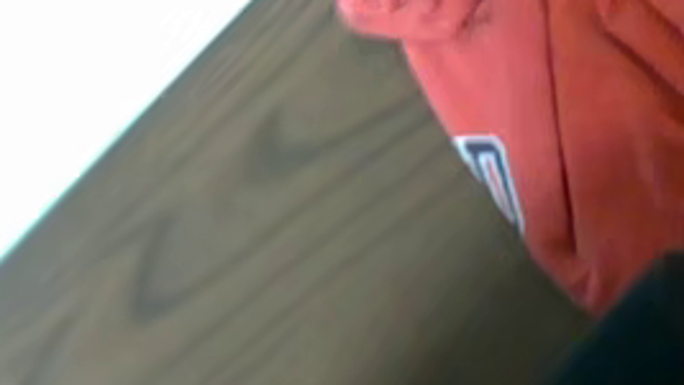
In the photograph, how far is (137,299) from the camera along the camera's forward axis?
0.407 m

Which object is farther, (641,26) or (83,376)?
(83,376)

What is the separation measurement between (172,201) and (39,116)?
0.220 feet

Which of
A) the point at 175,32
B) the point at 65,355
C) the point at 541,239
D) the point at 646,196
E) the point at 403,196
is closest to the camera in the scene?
the point at 646,196

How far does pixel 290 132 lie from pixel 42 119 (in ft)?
0.365

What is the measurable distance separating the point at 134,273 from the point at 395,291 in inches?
5.73

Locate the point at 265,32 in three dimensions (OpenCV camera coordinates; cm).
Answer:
(-3.4, -7.4, 40.2)

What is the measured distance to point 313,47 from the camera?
1.257 feet

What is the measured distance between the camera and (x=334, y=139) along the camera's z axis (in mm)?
363

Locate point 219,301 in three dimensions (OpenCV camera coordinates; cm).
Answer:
(-5.2, 4.8, 37.8)

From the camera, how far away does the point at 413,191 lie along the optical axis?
1.094ft

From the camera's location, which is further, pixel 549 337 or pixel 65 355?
pixel 65 355

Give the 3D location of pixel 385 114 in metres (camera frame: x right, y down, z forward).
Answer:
(0.019, -0.033, 0.351)

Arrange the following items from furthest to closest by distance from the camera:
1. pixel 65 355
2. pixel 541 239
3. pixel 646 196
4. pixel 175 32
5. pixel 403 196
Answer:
pixel 65 355, pixel 175 32, pixel 403 196, pixel 541 239, pixel 646 196

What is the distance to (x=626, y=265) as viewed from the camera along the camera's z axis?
0.258 meters

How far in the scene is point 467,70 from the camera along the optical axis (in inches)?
12.30

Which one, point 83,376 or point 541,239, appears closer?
point 541,239

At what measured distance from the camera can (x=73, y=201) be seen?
1.469ft

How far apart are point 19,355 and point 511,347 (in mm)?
268

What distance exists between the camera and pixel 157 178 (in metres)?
0.420

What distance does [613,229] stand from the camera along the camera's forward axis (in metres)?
0.263

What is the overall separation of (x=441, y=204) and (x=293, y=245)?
7.2cm

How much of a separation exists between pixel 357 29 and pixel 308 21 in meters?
0.050
